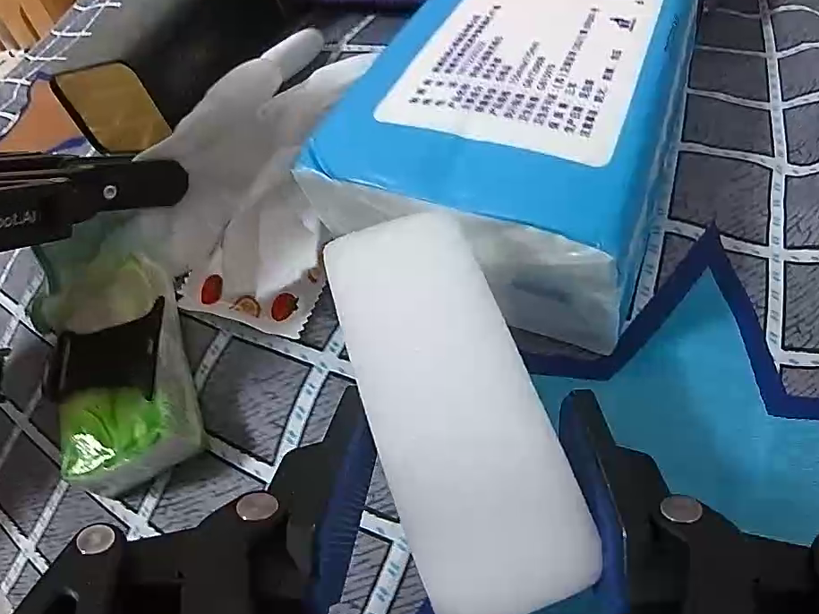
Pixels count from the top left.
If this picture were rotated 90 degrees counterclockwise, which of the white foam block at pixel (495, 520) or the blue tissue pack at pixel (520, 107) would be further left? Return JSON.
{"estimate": "the blue tissue pack"}
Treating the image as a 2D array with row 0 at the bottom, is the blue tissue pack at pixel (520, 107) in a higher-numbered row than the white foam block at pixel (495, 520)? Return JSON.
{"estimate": "yes"}
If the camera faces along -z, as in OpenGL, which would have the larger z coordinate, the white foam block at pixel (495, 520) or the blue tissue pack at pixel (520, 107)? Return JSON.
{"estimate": "the white foam block"}
